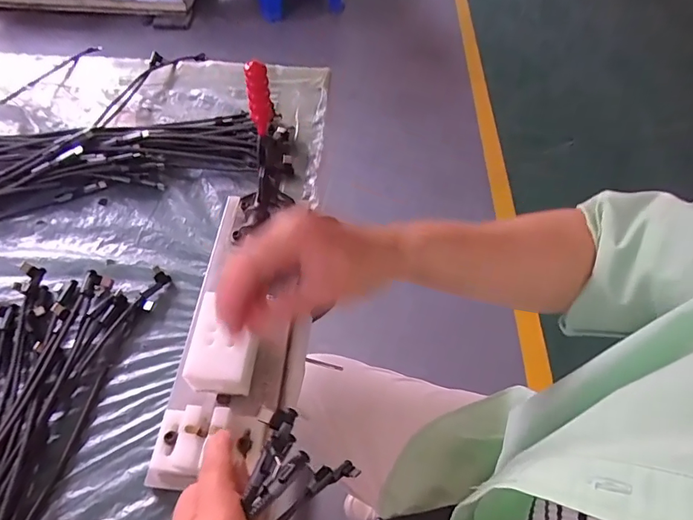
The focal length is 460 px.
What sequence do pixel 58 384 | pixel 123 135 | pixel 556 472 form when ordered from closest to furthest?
pixel 556 472 → pixel 58 384 → pixel 123 135

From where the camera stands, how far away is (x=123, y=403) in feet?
1.148

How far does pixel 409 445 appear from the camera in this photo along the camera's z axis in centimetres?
52.0

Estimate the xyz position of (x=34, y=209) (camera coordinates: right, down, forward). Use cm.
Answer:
(-30.2, -4.9, 44.9)

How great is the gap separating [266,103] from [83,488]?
1.028ft

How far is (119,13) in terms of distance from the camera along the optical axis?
1881 mm

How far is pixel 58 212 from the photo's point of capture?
0.446m

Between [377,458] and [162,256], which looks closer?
[162,256]

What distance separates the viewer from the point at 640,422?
0.217 m

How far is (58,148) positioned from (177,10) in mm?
1659

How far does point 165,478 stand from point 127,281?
17.6 centimetres

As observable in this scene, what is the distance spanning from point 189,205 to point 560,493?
0.385 m

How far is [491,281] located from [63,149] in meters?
0.414

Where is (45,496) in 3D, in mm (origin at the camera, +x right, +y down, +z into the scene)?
(-208, 163, 319)

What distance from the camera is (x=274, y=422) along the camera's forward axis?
0.238 meters

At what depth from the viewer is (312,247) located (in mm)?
269

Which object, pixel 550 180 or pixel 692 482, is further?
pixel 550 180

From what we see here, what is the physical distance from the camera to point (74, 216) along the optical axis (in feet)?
1.453

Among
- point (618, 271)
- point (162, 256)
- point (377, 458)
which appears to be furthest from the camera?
point (377, 458)

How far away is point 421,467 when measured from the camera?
497mm

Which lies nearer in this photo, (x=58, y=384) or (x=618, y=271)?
(x=618, y=271)

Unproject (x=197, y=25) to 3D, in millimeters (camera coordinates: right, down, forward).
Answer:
(-610, -963, 1901)

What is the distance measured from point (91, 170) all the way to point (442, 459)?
459mm
